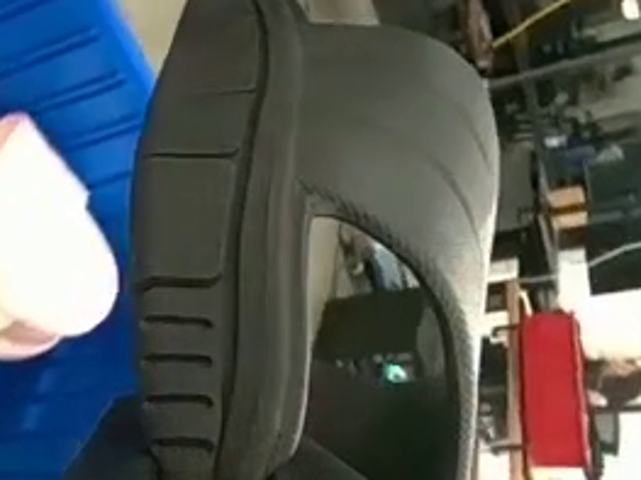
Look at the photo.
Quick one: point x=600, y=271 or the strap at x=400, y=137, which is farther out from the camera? point x=600, y=271
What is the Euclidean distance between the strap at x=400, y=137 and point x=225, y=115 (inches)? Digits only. 1.0
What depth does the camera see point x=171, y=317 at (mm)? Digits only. 89
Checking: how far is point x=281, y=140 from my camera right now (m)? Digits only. 0.098
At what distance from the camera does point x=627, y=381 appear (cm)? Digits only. 439.2
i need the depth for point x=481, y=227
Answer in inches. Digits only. 4.8
